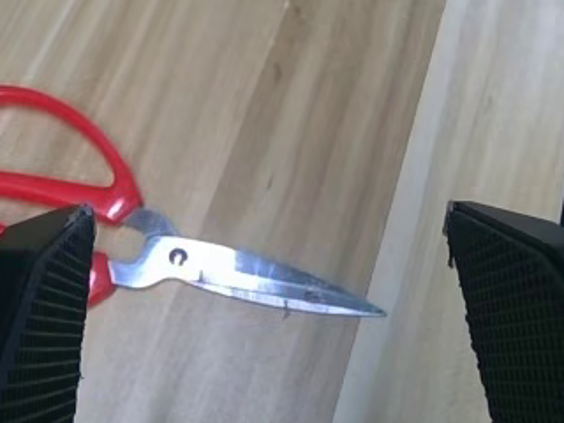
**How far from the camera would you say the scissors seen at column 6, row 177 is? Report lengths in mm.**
223 millimeters

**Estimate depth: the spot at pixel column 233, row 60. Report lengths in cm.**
25.9 centimeters

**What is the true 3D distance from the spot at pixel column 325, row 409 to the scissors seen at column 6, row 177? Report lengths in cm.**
12.6 centimeters

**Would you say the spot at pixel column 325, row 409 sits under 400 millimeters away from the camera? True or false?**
true

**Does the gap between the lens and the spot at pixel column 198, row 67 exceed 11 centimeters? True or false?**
true

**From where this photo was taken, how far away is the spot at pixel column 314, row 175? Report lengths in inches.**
9.6 inches

